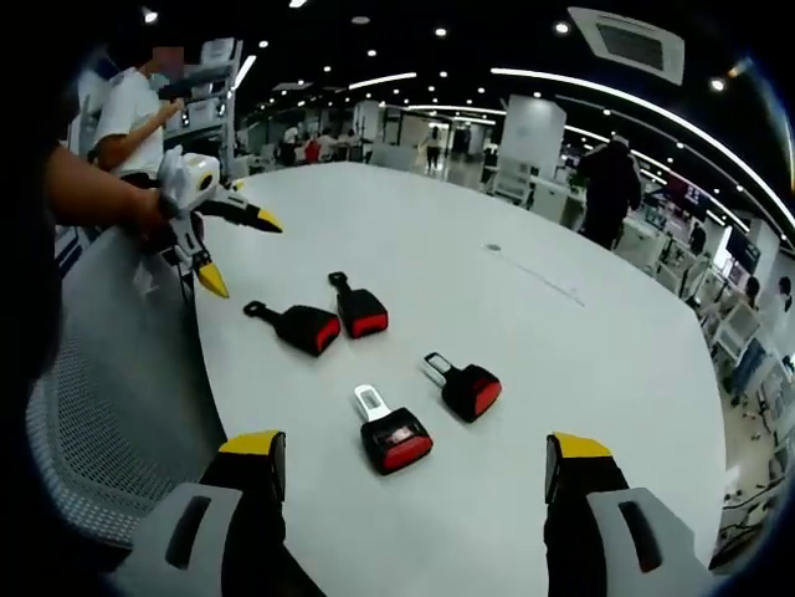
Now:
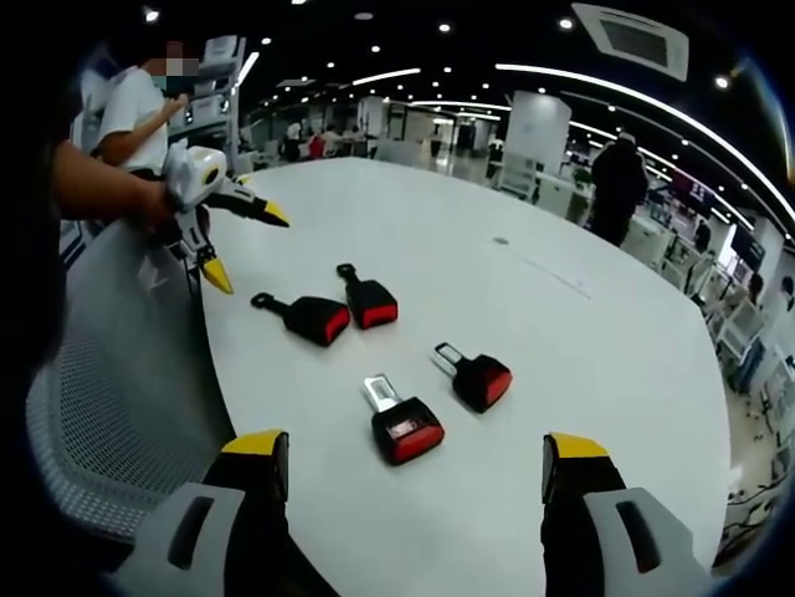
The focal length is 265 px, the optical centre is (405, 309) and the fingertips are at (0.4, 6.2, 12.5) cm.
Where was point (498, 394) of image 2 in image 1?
[487, 405]
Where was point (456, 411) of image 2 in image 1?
[445, 420]
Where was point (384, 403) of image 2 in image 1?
[373, 413]
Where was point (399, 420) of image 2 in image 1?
[389, 429]
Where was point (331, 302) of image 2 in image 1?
[321, 312]
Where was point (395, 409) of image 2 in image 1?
[384, 419]
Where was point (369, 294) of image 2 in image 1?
[360, 303]
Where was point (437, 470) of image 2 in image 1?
[428, 479]
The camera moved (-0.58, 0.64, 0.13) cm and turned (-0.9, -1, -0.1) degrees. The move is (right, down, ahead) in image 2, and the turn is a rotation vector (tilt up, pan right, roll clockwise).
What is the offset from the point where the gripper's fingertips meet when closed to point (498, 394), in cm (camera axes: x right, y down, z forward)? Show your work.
Match in image 1: (487, 405)
Lens distortion: small
Corrected for the turn = (487, 405) rotated by (0.9, 1, 0.1) degrees = (491, 401)
Shift in x = 491 - 498 = -7 px, too small to triangulate
Depth ≈ 24.7 cm
Right of the camera ≈ 9.4 cm
Down from the camera ≈ 8.7 cm
From the fingertips = (right, down, depth) - fingertips = (9.4, 8.7, 24.7) - (0.4, 6.2, 12.5) = (9.0, 2.5, 12.2) cm
Between the fingers? no
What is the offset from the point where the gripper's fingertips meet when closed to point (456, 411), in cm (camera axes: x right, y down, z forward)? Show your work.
Match in image 1: (445, 420)
Lens distortion: small
Corrected for the turn = (445, 420) rotated by (0.9, 1, 0.1) degrees = (449, 416)
Shift in x = 449 - 456 = -7 px, too small to triangulate
Depth ≈ 24.9 cm
Right of the camera ≈ 5.1 cm
Down from the camera ≈ 10.2 cm
From the fingertips = (right, down, depth) - fingertips = (5.1, 10.2, 24.9) - (0.4, 6.2, 12.5) = (4.7, 4.0, 12.4) cm
Between the fingers? no
